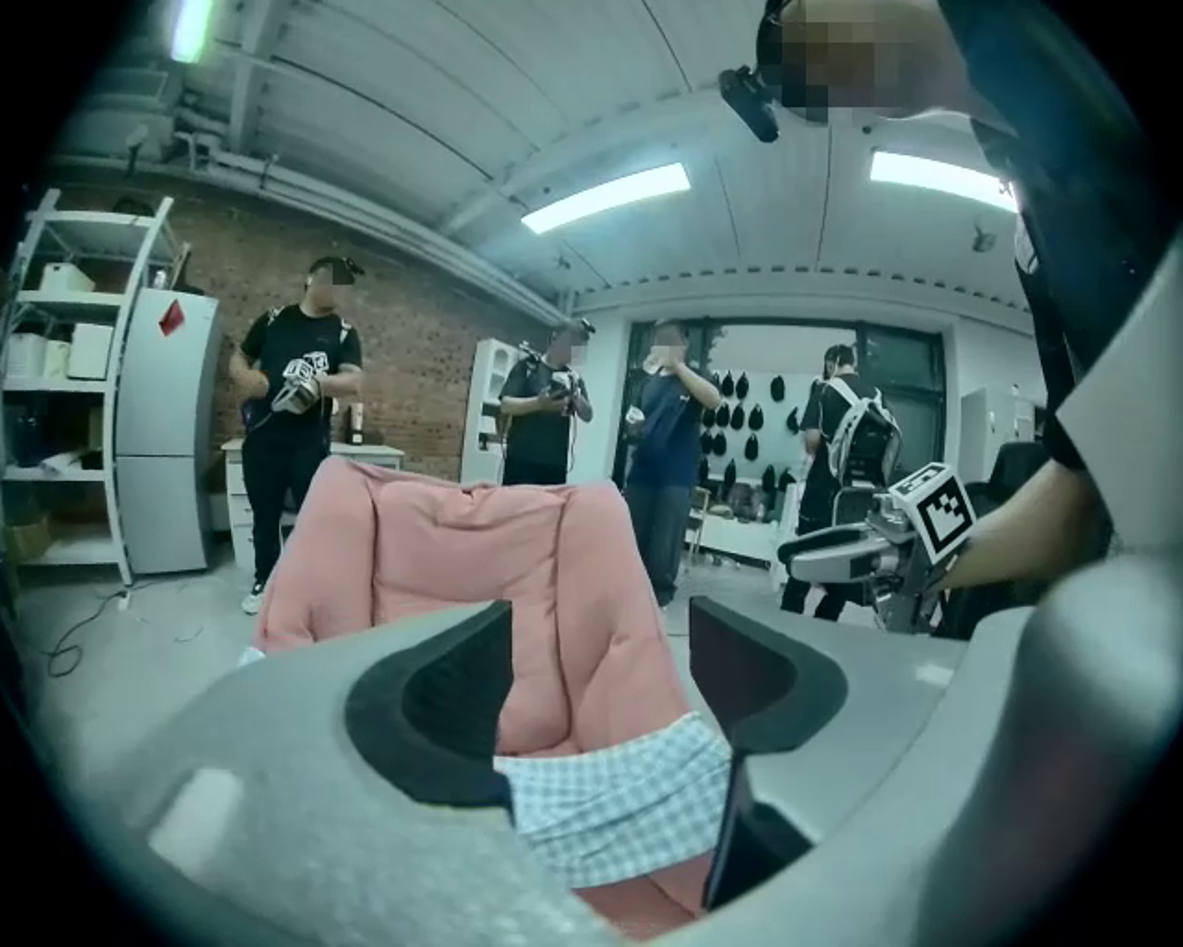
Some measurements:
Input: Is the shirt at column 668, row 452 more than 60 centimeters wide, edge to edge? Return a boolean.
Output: False
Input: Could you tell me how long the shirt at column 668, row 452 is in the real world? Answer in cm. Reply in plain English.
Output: The estimated length of the shirt at column 668, row 452 is 56 centimeters.
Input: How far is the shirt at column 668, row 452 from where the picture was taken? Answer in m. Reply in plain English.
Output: The z-distance from the camera to the shirt at column 668, row 452 is 1.41 meters.
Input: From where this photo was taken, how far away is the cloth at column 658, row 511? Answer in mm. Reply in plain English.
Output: The camera sees the cloth at column 658, row 511 at a depth of 1443 millimeters.
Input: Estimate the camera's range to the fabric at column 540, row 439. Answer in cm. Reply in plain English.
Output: In this image, the depth of the fabric at column 540, row 439 is roughly 150 centimeters.
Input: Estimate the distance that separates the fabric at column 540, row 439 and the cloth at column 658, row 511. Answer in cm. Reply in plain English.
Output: A straight line from the fabric at column 540, row 439 to the cloth at column 658, row 511 would be 74 centimeters long.
